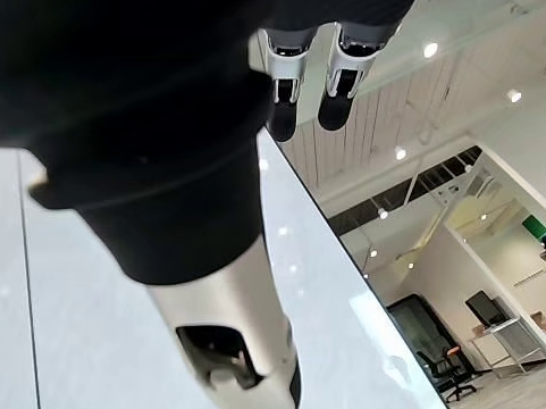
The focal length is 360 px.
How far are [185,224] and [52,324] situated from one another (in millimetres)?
634

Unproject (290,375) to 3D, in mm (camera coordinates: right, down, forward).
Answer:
(4, 41, 86)

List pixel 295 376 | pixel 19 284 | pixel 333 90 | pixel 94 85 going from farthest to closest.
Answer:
pixel 19 284 > pixel 333 90 > pixel 295 376 > pixel 94 85

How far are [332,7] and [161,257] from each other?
79 millimetres

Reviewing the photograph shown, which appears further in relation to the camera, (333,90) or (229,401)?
(333,90)

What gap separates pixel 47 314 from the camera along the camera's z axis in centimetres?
56.9

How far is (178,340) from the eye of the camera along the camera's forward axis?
0.258 ft

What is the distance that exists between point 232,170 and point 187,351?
45 mm

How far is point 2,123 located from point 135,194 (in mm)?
19

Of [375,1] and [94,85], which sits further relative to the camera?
[375,1]

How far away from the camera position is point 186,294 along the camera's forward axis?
0.233 feet

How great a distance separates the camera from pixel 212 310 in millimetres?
73

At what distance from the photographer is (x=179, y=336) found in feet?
0.255

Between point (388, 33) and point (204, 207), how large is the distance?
0.105 metres

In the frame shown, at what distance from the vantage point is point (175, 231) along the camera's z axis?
6.2 cm

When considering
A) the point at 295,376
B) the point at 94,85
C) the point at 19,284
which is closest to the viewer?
the point at 94,85

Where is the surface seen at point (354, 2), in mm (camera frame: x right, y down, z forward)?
(22, -55, 102)

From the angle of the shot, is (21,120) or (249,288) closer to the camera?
(21,120)

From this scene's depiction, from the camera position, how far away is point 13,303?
0.579 meters

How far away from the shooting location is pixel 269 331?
0.260ft

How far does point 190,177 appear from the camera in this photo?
0.053 meters

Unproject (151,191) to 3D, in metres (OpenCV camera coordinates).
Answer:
(-0.018, -0.002, 0.053)

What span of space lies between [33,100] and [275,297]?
0.059 metres
